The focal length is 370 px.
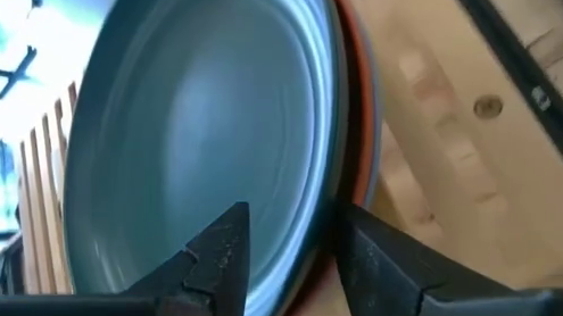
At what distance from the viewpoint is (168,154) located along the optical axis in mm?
192

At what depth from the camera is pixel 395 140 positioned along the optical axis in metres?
0.157

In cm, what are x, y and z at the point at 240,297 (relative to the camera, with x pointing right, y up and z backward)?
(-0.9, -3.1, -8.1)

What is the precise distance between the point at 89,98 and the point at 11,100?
3448 millimetres

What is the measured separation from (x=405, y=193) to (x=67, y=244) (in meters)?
0.179

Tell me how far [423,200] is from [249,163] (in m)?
0.072

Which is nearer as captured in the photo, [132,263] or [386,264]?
[386,264]

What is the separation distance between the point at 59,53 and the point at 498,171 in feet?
9.749

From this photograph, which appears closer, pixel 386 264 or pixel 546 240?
pixel 386 264

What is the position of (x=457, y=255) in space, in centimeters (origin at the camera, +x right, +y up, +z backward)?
(6.6, -3.6, -14.1)

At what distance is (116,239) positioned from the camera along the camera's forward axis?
7.76 inches

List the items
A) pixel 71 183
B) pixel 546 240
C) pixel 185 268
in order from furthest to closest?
1. pixel 71 183
2. pixel 546 240
3. pixel 185 268

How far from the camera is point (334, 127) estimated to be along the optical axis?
0.336 ft

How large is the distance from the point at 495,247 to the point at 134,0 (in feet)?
0.685

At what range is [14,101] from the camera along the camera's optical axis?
287.3 cm

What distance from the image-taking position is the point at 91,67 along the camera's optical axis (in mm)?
213

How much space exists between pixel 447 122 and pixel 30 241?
0.367 m

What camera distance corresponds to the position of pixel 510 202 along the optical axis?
5.30 inches

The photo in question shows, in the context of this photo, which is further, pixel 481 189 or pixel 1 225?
pixel 1 225

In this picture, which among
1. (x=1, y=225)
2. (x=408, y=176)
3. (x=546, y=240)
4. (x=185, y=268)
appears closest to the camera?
(x=185, y=268)

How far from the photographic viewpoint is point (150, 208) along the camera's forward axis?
19.2cm

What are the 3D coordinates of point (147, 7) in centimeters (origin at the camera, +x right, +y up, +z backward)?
(-7.5, 8.5, -20.1)

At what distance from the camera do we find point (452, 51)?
0.485 ft
